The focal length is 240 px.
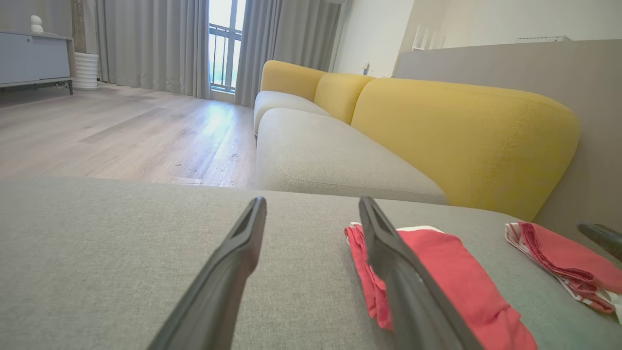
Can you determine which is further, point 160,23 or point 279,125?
point 160,23

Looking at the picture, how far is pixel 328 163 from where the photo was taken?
67.3 centimetres

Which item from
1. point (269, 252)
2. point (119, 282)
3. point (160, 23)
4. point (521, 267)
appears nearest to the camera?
point (119, 282)

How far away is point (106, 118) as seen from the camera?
5.517 feet

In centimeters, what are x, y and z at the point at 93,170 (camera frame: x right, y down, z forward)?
(-97.4, -6.6, 102.7)

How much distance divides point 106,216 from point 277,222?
0.654ft

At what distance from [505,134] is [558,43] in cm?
48.7

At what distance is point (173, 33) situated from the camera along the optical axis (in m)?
2.911

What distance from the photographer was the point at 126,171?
1076 mm

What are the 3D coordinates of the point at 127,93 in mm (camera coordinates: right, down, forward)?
(-2060, -1028, 2588)

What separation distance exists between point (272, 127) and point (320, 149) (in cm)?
37.1

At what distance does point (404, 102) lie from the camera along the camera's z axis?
110.4 centimetres

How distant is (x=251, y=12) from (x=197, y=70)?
1028 millimetres

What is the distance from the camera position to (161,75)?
3064mm

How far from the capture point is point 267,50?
10.502ft

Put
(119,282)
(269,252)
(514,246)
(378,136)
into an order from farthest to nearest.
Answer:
1. (378,136)
2. (514,246)
3. (269,252)
4. (119,282)

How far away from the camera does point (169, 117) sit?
2079 millimetres

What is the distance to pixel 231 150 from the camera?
1.645m

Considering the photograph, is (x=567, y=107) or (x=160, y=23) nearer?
(x=567, y=107)

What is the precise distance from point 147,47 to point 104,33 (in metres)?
0.472

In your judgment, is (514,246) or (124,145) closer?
(514,246)

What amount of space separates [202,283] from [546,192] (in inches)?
39.93

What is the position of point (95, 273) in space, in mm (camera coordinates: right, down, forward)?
(-184, 76, 195)
